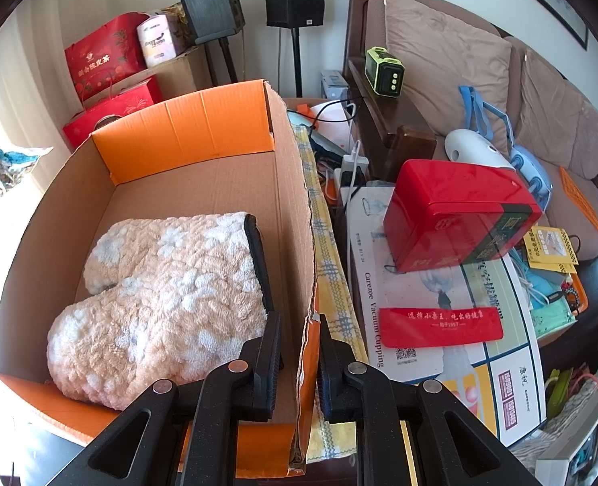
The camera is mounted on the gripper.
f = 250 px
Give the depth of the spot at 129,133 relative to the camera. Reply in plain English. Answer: The spot at 129,133 sits 0.225 metres from the camera.
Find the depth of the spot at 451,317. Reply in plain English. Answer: The spot at 451,317 appears at a camera distance of 0.240 metres.
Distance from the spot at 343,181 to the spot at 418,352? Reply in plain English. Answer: Going straight from the spot at 418,352 to the spot at 343,181 covers 0.308 metres.
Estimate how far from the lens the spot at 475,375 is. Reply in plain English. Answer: The camera's distance to the spot at 475,375 comes out to 0.200 metres.
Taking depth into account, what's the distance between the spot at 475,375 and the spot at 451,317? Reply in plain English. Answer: The actual distance between the spot at 475,375 and the spot at 451,317 is close to 0.080 metres.
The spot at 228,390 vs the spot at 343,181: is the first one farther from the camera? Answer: No.
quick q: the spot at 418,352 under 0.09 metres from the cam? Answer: No.
